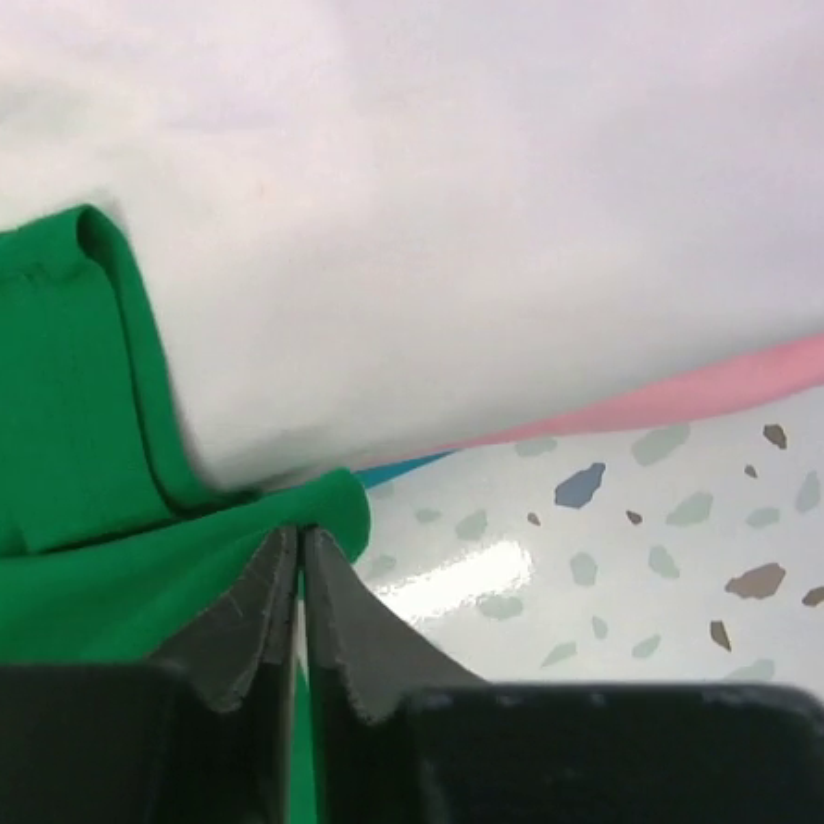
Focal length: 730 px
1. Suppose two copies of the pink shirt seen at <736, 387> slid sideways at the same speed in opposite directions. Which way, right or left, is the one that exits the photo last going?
left
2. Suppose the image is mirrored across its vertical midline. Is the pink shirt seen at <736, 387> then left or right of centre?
left
